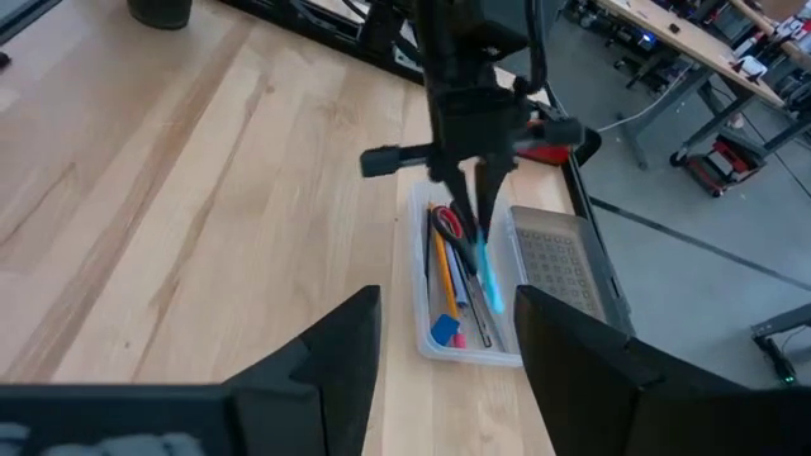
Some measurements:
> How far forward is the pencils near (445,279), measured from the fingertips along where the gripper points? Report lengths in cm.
30.0
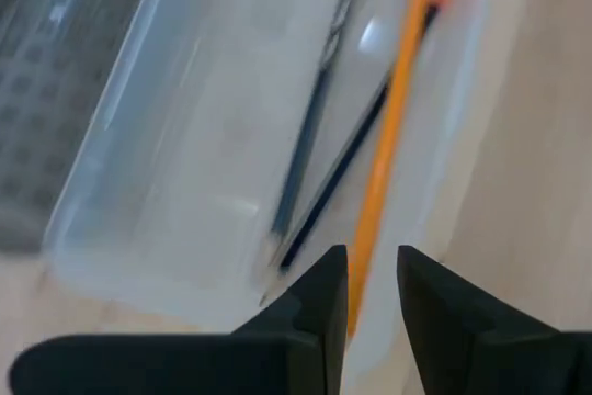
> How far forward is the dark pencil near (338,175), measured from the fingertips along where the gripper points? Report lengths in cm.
6.1
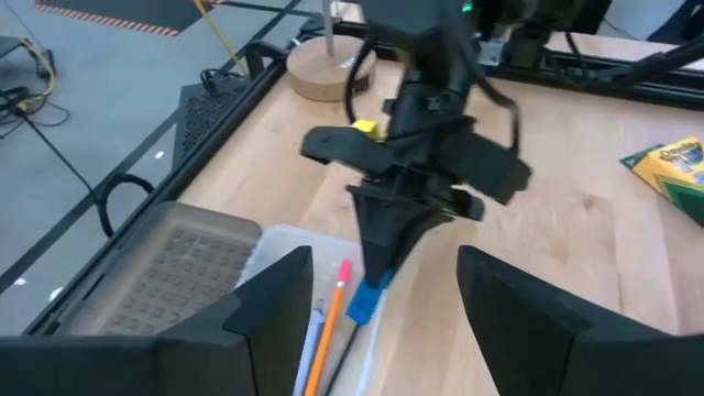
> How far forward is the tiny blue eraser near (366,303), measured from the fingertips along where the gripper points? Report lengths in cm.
13.6
